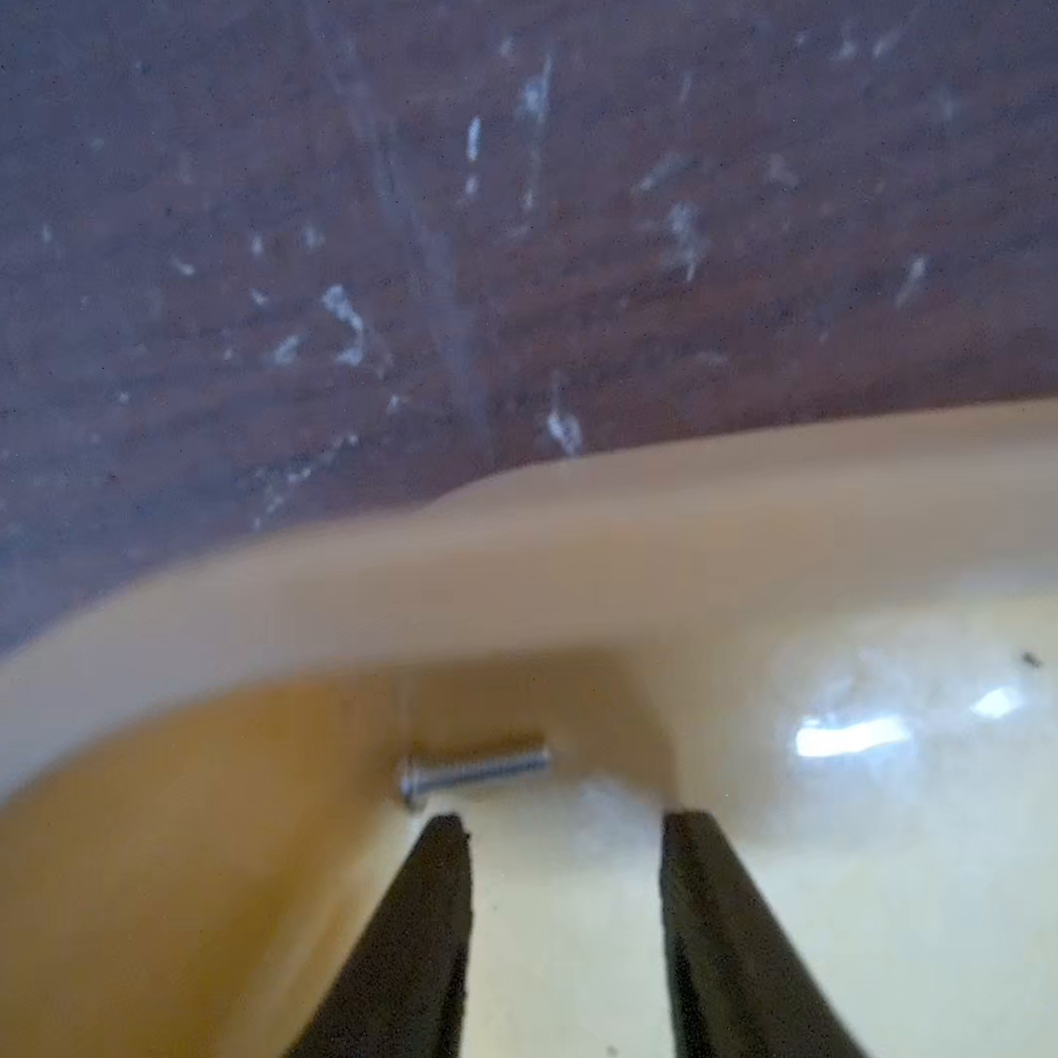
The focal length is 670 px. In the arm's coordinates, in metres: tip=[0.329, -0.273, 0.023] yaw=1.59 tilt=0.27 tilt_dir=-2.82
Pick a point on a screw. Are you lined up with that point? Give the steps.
Screw: pixel (471, 776)
Spot straight below the gripper: (561, 800)
Error right in the image ~ -0.015 m
Error up in the image ~ 0.003 m
Image right, in the arm's axes = (cos(yaw), sin(yaw)) = (cos(1.59), sin(1.59)) = (-0.019, 1.000)
Image up, in the arm's axes = (-sin(yaw), cos(yaw)) = (-1.000, -0.019)
Move = error right * image right + error up * image up = -0.015 * (-0.019, 1.000) + 0.003 * (-1.000, -0.019) = (-0.003, -0.015) m
Goal = tip + move = (0.329, -0.273) + (-0.003, -0.015) = (0.326, -0.288) m
Length of the move = sqrt((-0.003)**2 + (-0.015)**2) = 0.015 m
Lined up (within 0.02 m)? 0.015 < 0.02, so yes
